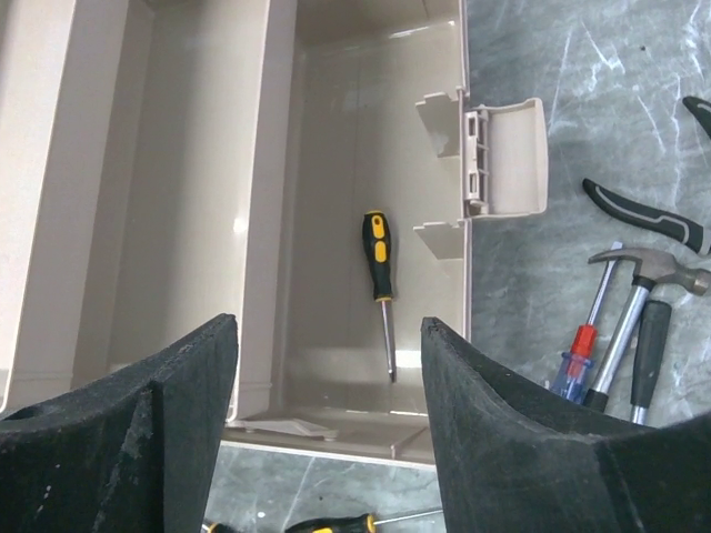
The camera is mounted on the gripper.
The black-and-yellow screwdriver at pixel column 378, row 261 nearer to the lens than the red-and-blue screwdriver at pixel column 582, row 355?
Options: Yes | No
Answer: No
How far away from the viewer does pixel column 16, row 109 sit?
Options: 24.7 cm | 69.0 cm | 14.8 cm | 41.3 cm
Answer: 41.3 cm
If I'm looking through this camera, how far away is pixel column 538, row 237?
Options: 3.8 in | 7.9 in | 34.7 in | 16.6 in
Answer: 16.6 in
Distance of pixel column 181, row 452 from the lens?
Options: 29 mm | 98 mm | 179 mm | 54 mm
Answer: 98 mm
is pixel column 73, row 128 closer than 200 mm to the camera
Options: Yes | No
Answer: No
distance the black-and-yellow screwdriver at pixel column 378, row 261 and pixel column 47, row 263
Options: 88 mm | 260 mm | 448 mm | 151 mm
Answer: 260 mm
